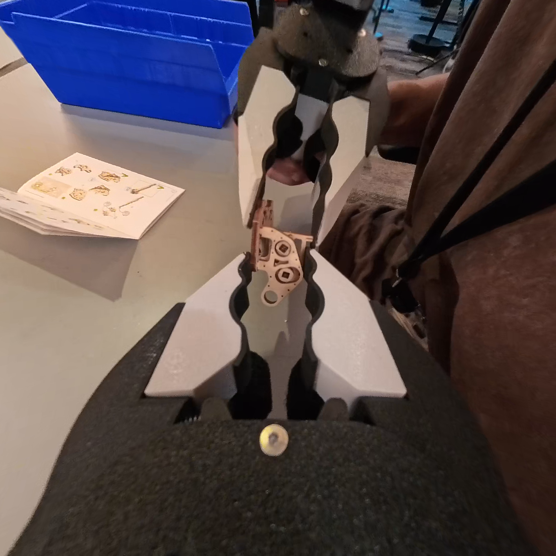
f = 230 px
Of the two, pixel 421,45 and pixel 37,443, which is closest to the camera?
Pixel 37,443
Of the two, pixel 54,29 and pixel 376,1, which is closest to the camera?
Pixel 54,29
Of the two, pixel 210,237 and pixel 194,104, which is closest to the camera?
Pixel 210,237
